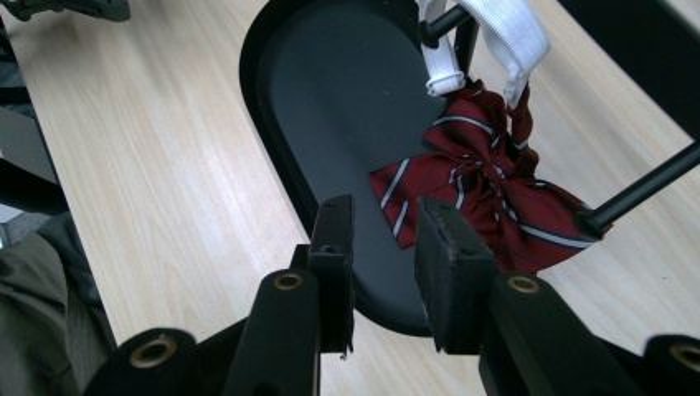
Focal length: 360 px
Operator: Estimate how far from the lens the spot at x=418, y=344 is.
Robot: Approx. 10.2 inches
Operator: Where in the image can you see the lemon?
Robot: This photo doesn't show any lemon.
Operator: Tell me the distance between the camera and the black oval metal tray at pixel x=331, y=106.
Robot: Approx. 11.8 inches
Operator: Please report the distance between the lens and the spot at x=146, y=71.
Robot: Approx. 13.6 inches
